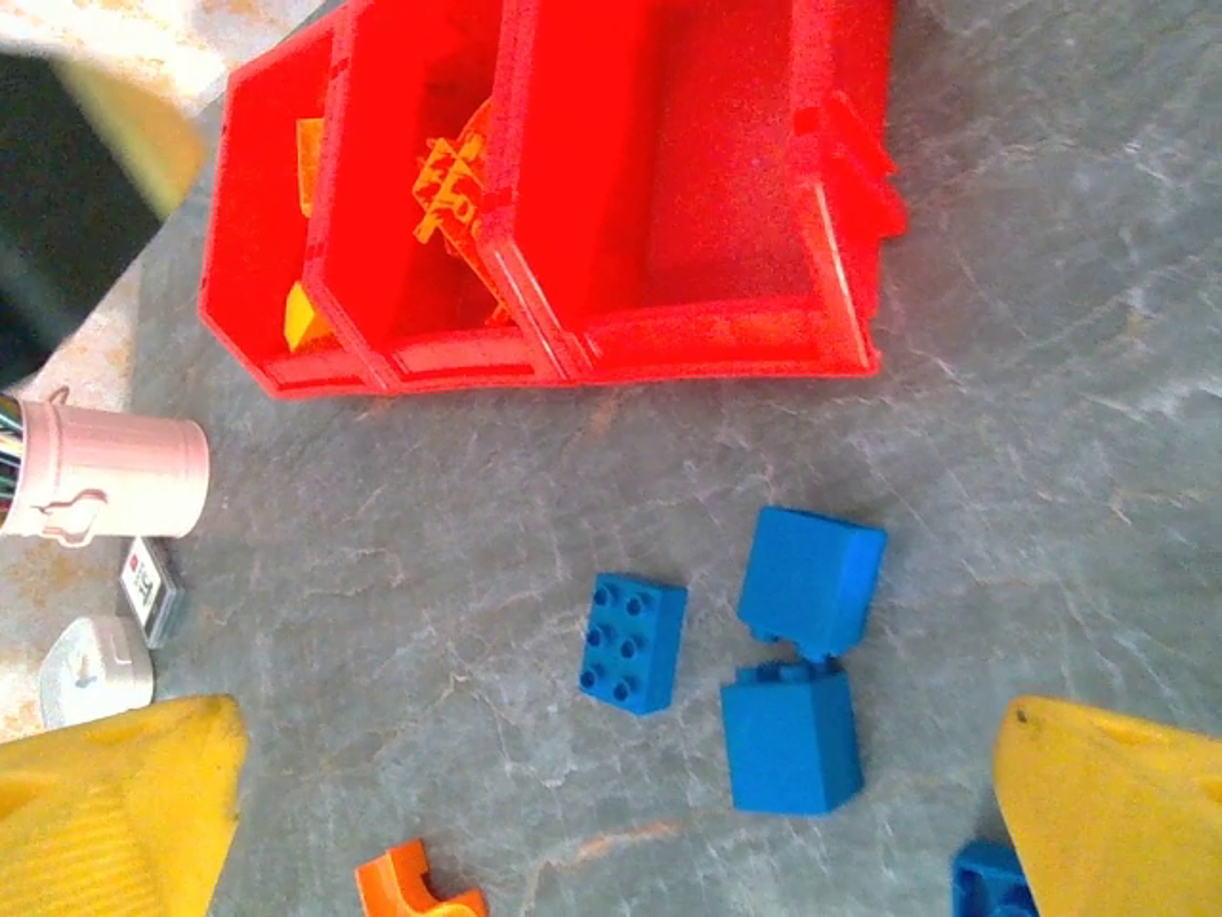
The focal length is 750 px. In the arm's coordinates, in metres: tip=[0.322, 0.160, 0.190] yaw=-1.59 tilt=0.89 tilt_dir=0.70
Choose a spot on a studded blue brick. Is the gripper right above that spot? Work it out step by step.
Studded blue brick: pixel (634, 642)
Going straight down, the gripper lands at: (981, 643)
Gap right in the image ≈ -0.113 m
Gap up in the image ≈ -0.002 m
Image right, in the arm's axes = (cos(yaw), sin(yaw)) = (cos(-1.59), sin(-1.59)) = (-0.019, -1.000)
Image up, in the arm's axes = (-sin(yaw), cos(yaw)) = (1.000, -0.019)
Move = gap right × image right + gap up × image up = -0.113 × (-0.019, -1.000) + (-0.002) × (1.000, -0.019) = (0.000, 0.113) m
New position = tip + move = (0.322, 0.160) + (0.000, 0.113) = (0.322, 0.273) m
Distance to move = √(0.000² + 0.113²) = 0.113 m
Lined up (within 0.02 m)? 0.113 ≥ 0.02, so no
